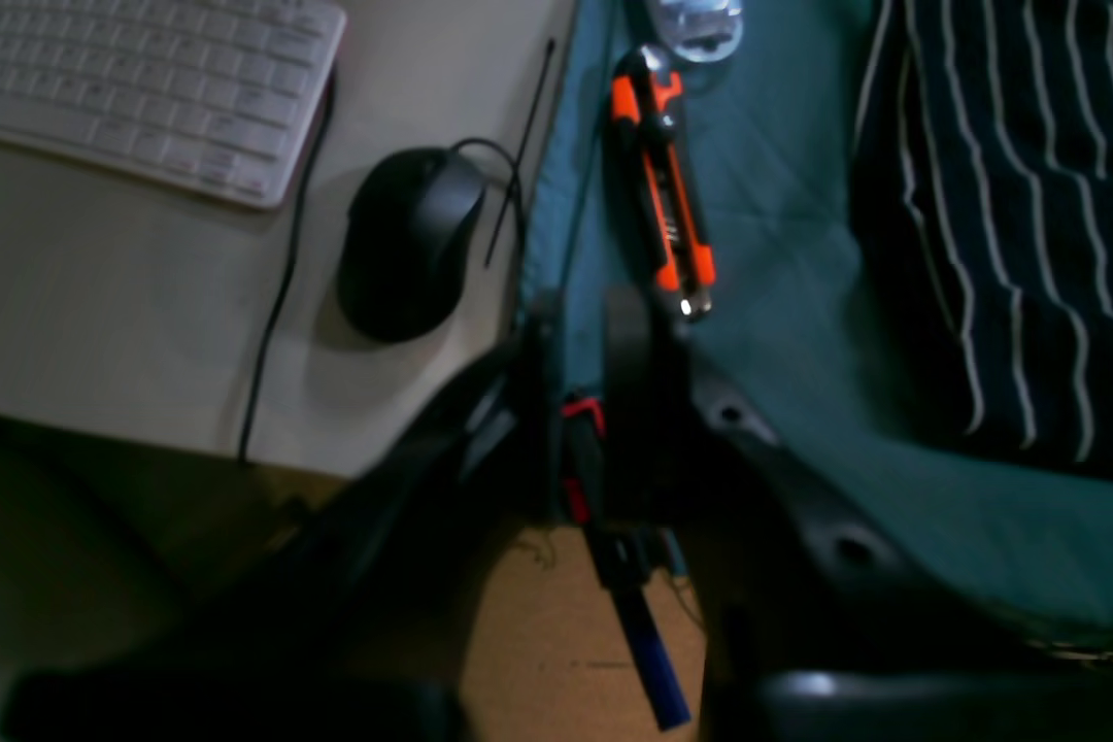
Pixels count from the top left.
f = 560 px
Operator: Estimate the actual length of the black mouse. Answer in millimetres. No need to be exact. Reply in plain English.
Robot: Best guess, 102 mm.
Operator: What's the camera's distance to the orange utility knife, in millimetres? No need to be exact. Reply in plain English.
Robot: Looks like 300 mm.
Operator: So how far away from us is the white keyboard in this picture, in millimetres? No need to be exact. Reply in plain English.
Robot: The white keyboard sits about 306 mm away.
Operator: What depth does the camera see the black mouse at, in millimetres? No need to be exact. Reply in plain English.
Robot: It's 273 mm away.
